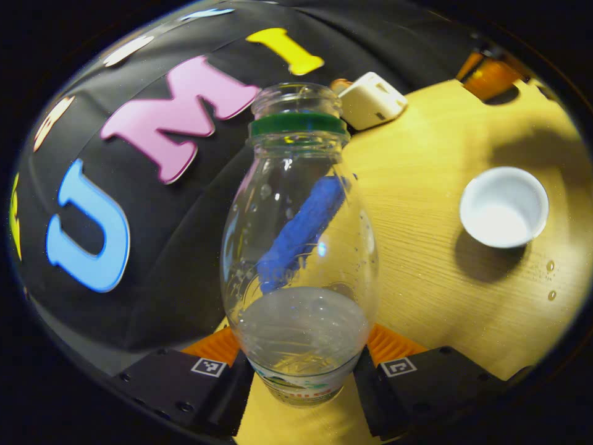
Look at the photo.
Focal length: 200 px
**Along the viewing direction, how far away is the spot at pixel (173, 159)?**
37.3 cm

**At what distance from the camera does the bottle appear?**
6.1 cm

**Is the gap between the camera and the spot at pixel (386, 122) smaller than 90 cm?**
Yes

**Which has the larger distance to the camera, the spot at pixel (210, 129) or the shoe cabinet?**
Not in the image

